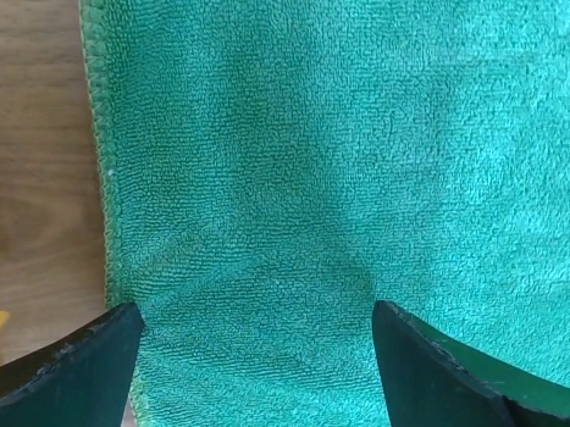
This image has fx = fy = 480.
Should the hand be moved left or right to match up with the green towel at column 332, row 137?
Right
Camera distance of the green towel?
0.138 m
